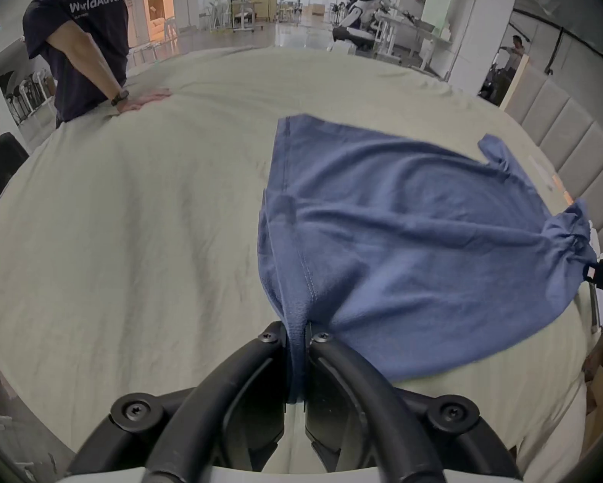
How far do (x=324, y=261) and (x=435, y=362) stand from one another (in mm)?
135

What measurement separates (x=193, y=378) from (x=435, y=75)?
169.96 inches

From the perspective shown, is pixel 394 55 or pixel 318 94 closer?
pixel 318 94

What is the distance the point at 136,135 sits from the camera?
28.3 centimetres

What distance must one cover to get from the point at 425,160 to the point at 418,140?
0.041 metres

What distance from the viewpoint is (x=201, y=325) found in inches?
6.32

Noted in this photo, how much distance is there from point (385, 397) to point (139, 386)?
195 millimetres

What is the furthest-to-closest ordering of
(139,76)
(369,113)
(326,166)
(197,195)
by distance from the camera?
(139,76) > (369,113) > (326,166) > (197,195)

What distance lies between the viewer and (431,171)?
287 mm

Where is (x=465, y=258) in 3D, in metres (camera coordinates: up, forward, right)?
(-0.022, 0.200, 0.183)

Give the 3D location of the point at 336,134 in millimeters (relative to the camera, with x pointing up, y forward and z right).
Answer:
(160, 298, 54)

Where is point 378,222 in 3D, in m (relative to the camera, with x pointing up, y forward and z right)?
(0.018, 0.203, 0.075)

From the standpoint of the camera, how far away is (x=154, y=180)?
0.757 feet

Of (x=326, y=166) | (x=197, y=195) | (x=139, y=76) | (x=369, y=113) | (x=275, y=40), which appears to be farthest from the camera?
(x=275, y=40)

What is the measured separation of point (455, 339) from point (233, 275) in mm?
215

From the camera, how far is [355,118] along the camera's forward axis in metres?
0.335

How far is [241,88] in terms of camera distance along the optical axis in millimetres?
372

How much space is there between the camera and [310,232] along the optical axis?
0.195 metres

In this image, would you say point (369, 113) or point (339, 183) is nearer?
point (339, 183)

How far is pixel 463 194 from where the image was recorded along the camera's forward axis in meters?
0.269

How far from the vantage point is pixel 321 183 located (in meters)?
0.241

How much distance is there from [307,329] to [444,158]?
14.31 inches

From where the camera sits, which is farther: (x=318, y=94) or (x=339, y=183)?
(x=318, y=94)
